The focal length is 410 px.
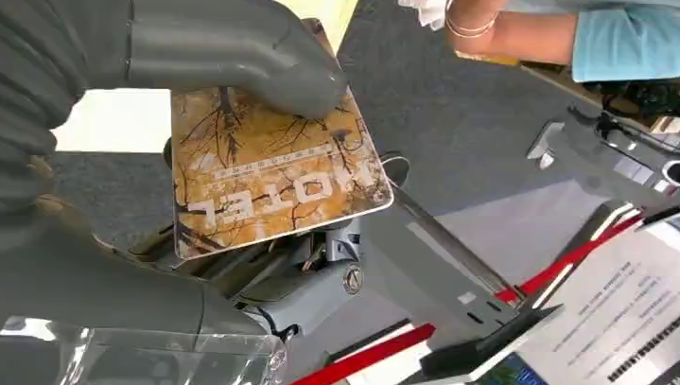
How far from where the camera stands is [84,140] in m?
0.394

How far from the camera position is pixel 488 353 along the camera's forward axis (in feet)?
3.328

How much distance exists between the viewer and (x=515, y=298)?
1664 millimetres

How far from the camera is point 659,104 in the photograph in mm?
1524

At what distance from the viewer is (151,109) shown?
0.417m

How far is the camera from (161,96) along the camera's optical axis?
41.5 centimetres

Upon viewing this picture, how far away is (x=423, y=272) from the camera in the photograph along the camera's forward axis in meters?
1.263

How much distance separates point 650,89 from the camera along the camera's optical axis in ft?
4.952

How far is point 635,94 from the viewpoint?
61.32 inches

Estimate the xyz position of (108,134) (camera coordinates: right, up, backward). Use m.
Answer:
(-0.233, 0.058, -0.405)
